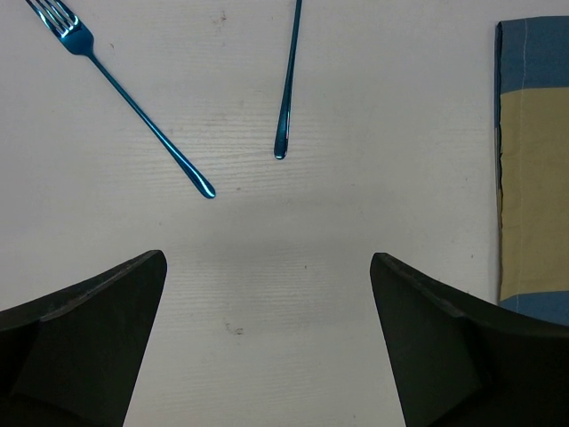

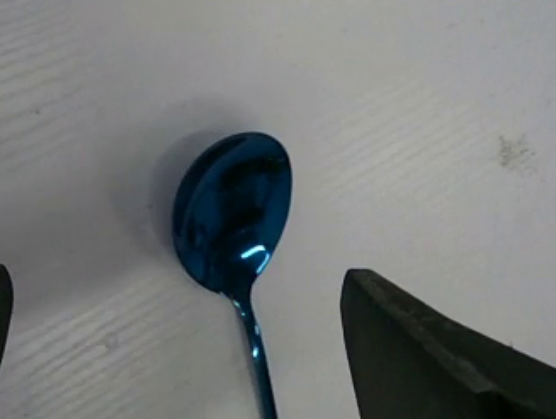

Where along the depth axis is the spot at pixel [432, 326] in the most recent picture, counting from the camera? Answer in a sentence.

The spot at pixel [432, 326] in the most recent picture lies at roughly 10.9 cm from the camera.

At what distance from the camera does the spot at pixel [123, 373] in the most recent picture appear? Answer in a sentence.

The picture puts the spot at pixel [123, 373] in the most recent picture at a depth of 19.3 cm.

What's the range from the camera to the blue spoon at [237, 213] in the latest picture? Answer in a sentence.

Judging by eye, the blue spoon at [237, 213] in the latest picture is 18.1 cm from the camera.

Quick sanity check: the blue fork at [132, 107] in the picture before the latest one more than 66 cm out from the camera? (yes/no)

no

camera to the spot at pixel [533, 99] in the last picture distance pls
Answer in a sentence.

The depth of the spot at pixel [533, 99] in the last picture is 26.4 cm.

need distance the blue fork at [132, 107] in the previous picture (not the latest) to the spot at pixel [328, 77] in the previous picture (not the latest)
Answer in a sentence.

The actual distance between the blue fork at [132, 107] in the previous picture (not the latest) and the spot at pixel [328, 77] in the previous picture (not the latest) is close to 16.9 cm.

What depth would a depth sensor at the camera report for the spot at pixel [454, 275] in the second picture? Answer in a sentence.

Seen from the camera, the spot at pixel [454, 275] in the second picture lies at a depth of 25.5 cm.

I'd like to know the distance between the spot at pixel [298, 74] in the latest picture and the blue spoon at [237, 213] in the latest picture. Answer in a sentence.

distance from the spot at pixel [298, 74] in the latest picture to the blue spoon at [237, 213] in the latest picture is roughly 5.5 cm

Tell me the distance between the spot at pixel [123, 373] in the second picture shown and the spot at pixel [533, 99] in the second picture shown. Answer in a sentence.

distance from the spot at pixel [123, 373] in the second picture shown to the spot at pixel [533, 99] in the second picture shown is roughly 18.2 cm

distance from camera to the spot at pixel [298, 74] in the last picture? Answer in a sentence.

The depth of the spot at pixel [298, 74] in the last picture is 21.0 cm.

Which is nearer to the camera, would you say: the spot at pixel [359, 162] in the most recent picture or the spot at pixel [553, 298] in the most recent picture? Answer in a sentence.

Comparing how far the spot at pixel [359, 162] in the most recent picture and the spot at pixel [553, 298] in the most recent picture are from the camera, the nearer is the spot at pixel [359, 162] in the most recent picture.

